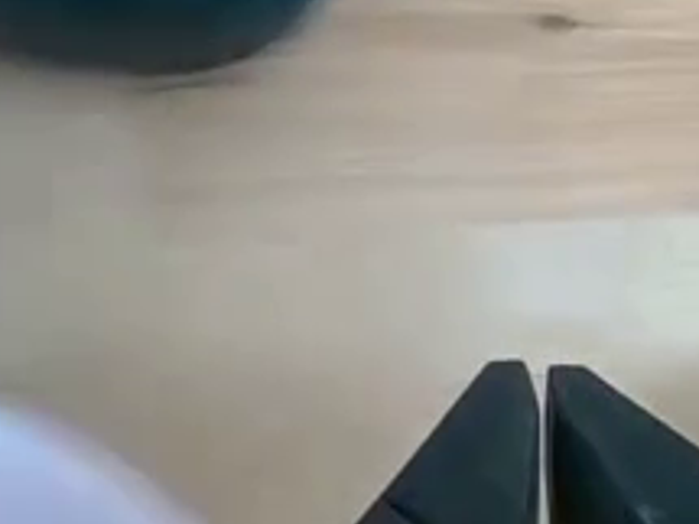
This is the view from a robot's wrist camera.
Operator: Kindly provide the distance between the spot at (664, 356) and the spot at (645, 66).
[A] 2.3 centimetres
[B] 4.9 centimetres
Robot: B
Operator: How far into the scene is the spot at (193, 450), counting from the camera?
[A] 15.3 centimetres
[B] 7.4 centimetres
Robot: A
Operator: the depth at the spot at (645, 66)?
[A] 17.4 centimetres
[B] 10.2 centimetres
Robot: A
